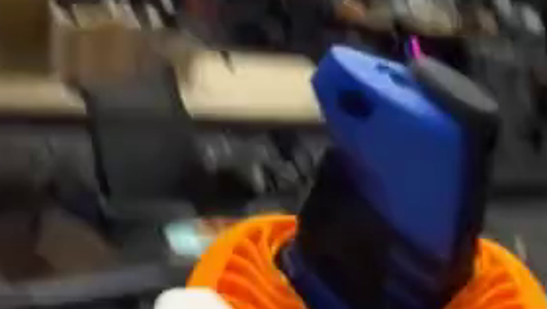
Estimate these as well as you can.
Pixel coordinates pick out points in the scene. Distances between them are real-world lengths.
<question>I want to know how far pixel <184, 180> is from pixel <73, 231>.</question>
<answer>0.82 m</answer>
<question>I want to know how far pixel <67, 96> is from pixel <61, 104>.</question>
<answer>0.11 m</answer>
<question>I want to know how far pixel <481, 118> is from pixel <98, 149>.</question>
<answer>1.73 m</answer>
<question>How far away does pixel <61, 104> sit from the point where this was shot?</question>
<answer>2.20 m</answer>
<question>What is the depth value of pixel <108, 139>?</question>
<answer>1.86 m</answer>
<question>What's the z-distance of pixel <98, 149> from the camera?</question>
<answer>1.82 m</answer>
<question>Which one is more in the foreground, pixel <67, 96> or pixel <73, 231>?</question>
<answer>Pixel <73, 231></answer>
